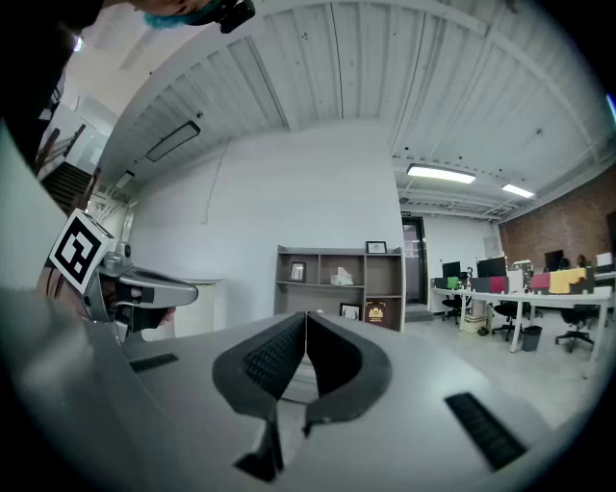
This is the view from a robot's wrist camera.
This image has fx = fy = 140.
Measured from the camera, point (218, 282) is 4 ft away.
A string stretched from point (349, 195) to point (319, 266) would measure 2 ft.
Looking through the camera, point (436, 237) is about 10 ft away.
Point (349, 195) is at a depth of 4 ft.
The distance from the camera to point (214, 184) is 5 ft.
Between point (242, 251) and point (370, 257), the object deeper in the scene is point (242, 251).
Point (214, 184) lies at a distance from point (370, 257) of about 6 ft.
